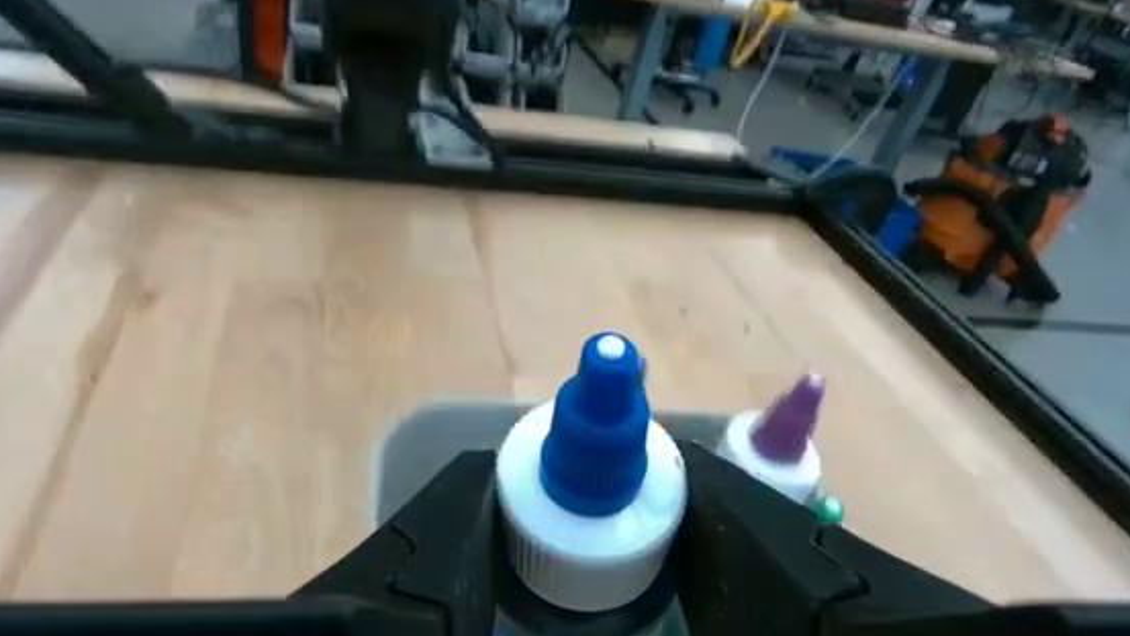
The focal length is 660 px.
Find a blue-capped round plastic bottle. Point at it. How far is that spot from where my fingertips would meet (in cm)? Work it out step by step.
Where the fingertips would meet: pixel (582, 465), depth ≈ 10.9 cm
Blue-capped round plastic bottle: pixel (591, 491), depth ≈ 8.2 cm
Forward = object depth − fingertip depth = 8.2 − 10.9 = -2.7 cm
Right of the fingertips ≈ -0.1 cm
Down from the fingertips ≈ -0.1 cm
Straight-line distance = √(forward² + right² + down²) = √((-2.7)² + (-0.1)² + (-0.1)²) = 2.7 cm
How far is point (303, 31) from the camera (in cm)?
189.2
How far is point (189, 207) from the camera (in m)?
0.410
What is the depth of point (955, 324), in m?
0.436
